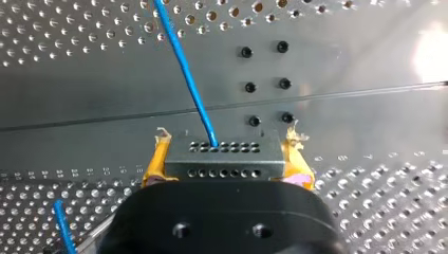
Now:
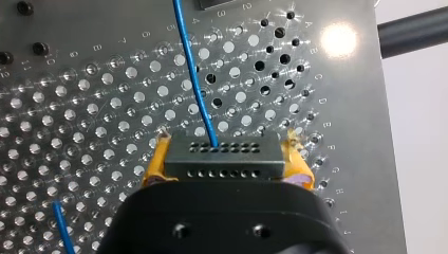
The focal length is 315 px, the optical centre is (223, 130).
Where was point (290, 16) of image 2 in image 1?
out of view
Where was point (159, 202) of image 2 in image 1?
on the gripper
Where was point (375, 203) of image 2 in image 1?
out of view
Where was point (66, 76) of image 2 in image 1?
hidden
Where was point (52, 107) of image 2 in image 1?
hidden
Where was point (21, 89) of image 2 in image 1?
hidden
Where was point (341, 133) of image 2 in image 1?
out of view
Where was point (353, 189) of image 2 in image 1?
out of view
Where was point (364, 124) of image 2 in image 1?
out of view
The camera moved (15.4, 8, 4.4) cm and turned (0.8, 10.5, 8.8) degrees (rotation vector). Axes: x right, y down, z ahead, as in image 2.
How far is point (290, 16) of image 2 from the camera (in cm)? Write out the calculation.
In image 1: out of view, so can't triangulate
Depth by eye: about 24.1 cm
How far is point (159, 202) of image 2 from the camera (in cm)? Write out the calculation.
In image 1: it moves with the camera, so can't triangulate
Depth by eye: about 7.9 cm
